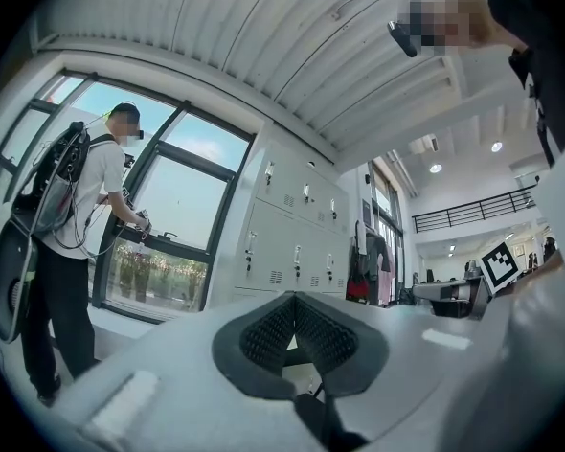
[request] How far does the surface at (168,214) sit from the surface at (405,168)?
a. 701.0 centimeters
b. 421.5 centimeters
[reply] a. 701.0 centimeters
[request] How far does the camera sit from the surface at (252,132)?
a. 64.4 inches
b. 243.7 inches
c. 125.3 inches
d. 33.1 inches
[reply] a. 64.4 inches
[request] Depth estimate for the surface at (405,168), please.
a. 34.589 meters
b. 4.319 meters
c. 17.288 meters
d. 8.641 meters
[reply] b. 4.319 meters
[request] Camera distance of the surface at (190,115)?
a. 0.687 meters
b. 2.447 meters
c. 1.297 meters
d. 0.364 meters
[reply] c. 1.297 meters
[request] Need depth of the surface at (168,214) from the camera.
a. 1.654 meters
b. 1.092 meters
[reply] b. 1.092 meters
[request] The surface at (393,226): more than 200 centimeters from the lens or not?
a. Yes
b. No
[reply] a. Yes
